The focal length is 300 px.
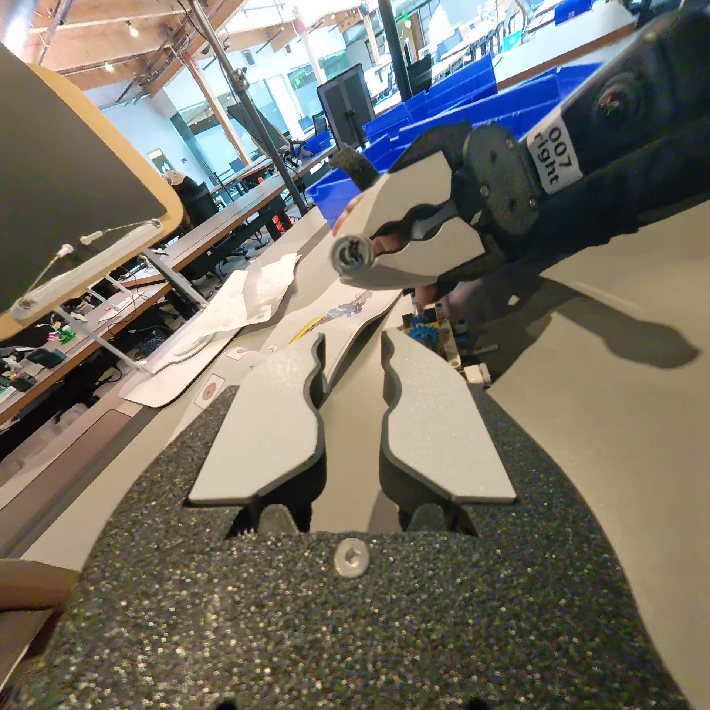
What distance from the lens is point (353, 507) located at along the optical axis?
19.0cm

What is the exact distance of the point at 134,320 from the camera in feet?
4.80

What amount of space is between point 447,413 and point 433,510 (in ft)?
0.10

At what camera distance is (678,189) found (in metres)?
0.25

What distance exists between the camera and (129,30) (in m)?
4.97

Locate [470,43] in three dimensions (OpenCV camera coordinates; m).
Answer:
(1.634, -4.411, 4.213)

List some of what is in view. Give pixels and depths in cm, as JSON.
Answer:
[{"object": "open instruction booklet", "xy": [345, 318], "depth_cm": 32.3}, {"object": "grey tabletop", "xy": [595, 442], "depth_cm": 16.3}, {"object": "partly built lego model", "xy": [442, 338], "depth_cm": 20.9}]

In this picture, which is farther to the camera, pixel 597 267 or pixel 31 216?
pixel 31 216

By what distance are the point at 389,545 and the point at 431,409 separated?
4.1cm

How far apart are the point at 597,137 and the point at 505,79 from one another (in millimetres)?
1854

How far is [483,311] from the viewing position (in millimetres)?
270

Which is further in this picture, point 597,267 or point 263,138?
point 263,138

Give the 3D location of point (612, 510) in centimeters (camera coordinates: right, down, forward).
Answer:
(12.1, 7.3, 14.0)

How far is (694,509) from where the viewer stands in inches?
5.10

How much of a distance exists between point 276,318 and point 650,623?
41.7 centimetres

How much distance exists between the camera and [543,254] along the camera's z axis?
0.956 ft

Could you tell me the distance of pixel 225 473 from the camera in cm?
6.7

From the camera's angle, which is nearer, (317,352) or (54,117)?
(317,352)
